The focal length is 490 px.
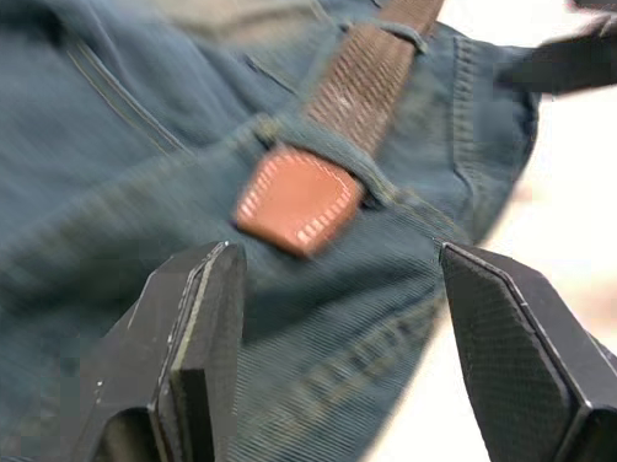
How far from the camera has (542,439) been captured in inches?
2.37

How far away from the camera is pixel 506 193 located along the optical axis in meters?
0.238

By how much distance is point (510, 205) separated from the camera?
0.237 meters

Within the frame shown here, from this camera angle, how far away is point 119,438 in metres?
0.054

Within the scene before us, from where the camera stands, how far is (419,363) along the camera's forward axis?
165 millimetres

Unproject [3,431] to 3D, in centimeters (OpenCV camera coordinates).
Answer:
(-7.9, 5.2, 12.3)

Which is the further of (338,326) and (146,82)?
(146,82)

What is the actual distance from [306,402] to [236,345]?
0.076 metres

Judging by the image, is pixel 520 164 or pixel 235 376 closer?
pixel 235 376

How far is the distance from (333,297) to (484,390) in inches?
3.69

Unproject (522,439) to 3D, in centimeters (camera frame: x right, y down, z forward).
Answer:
(2.9, 2.9, 6.5)

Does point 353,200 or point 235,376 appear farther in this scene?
point 353,200

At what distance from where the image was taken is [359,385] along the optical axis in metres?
0.154

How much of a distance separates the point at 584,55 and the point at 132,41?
0.215 metres

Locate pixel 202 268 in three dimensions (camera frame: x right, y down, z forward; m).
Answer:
(-0.017, 0.006, 0.076)

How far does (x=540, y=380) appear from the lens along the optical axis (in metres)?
0.061

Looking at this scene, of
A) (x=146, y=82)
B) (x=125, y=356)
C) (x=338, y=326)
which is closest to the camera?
(x=125, y=356)

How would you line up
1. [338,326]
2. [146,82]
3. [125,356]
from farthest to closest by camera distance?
[146,82] → [338,326] → [125,356]

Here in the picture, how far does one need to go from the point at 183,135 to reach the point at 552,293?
0.176 meters

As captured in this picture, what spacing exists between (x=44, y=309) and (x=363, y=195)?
11.8 cm

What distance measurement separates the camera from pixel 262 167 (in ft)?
0.630

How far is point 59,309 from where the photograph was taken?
0.477ft

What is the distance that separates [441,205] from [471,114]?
3.00 inches
